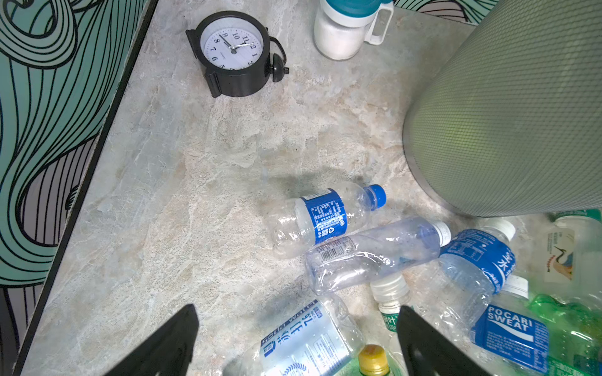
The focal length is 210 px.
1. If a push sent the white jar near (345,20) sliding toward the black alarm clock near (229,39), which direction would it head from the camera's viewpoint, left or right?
left
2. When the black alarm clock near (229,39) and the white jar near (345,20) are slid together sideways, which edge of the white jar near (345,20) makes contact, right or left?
left
